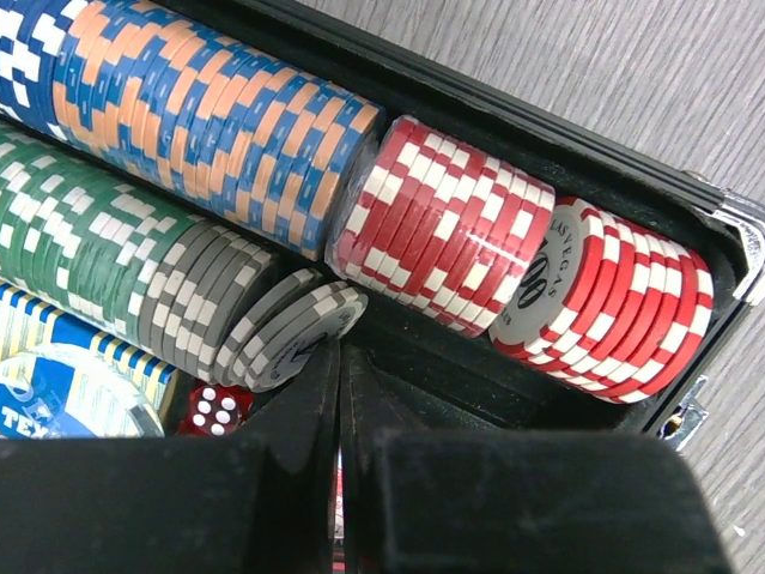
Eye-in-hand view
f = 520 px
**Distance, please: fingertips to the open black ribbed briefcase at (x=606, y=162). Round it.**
About 0.08 m.

